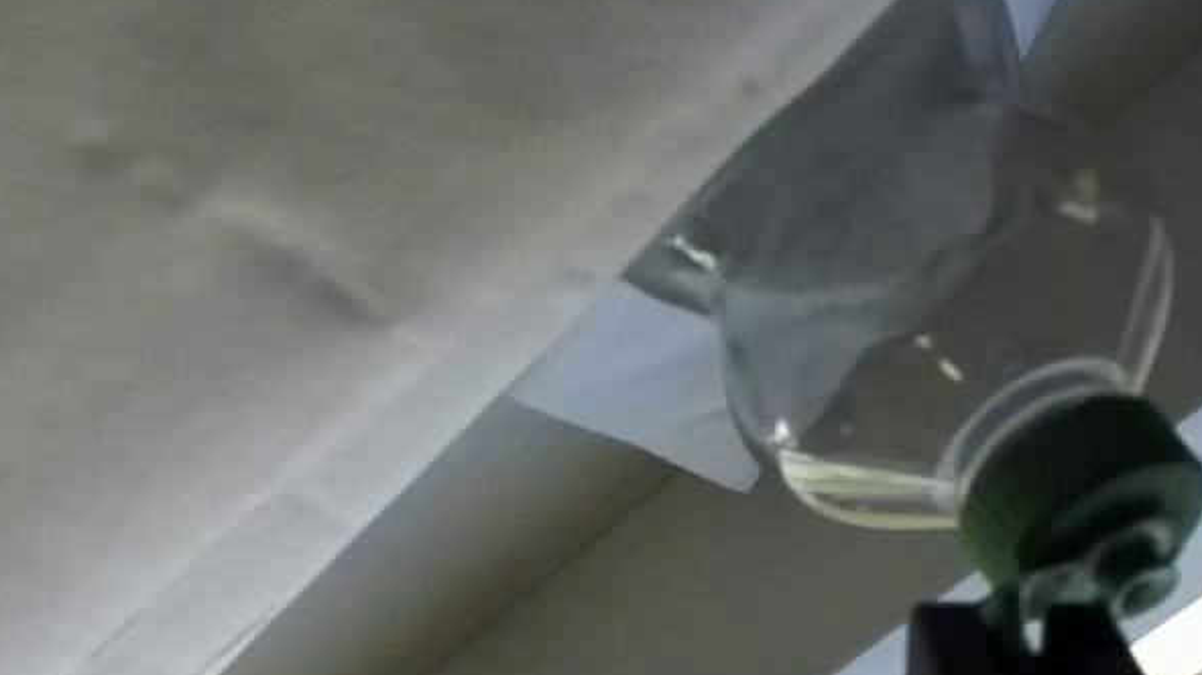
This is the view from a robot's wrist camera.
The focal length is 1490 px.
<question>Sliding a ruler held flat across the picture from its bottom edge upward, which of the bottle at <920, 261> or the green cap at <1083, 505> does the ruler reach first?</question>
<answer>The green cap.</answer>
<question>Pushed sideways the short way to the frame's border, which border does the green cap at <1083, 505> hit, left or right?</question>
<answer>Right.</answer>
